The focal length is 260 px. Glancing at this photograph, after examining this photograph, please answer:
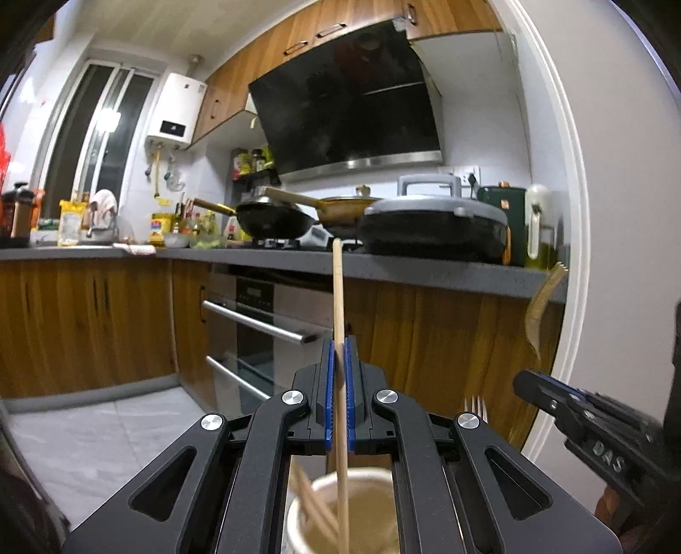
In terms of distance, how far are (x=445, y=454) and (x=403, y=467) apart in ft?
0.064

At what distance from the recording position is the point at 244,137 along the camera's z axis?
1427 millimetres

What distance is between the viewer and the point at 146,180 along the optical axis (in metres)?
1.354

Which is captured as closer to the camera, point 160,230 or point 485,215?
point 485,215

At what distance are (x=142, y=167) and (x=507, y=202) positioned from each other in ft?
6.776

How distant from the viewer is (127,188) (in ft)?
4.144

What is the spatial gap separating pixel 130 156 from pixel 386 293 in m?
2.009

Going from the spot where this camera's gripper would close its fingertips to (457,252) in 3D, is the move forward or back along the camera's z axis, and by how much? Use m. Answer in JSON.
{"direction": "forward", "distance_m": 0.276}

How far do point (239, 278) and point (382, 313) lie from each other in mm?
487

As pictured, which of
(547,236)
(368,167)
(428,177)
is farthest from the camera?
(368,167)

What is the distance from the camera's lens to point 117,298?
0.924 m

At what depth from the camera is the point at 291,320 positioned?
0.643 meters

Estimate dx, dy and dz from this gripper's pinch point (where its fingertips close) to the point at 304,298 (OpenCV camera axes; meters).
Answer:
(-0.085, 0.005, 0.486)

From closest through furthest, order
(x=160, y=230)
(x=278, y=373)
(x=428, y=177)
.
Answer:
(x=428, y=177) < (x=278, y=373) < (x=160, y=230)

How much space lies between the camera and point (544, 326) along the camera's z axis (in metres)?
0.322

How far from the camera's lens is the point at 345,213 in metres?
0.767

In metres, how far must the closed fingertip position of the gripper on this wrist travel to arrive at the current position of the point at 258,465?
0.082

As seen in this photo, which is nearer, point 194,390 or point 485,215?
point 485,215

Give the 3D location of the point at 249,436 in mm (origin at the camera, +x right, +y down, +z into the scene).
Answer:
(-26, 44, 62)

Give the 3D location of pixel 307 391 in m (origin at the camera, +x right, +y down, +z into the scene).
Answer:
(-0.011, 0.038, 0.085)

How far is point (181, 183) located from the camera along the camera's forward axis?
158.3 cm

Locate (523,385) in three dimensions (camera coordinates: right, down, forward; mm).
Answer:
(120, 68, 132)

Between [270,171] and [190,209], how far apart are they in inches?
24.13

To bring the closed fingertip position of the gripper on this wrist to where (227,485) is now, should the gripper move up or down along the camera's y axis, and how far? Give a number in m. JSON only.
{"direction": "down", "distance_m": 0.025}

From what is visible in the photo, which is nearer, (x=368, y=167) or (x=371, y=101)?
(x=371, y=101)

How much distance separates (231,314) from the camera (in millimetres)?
731

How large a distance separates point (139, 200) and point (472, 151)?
195.6 centimetres
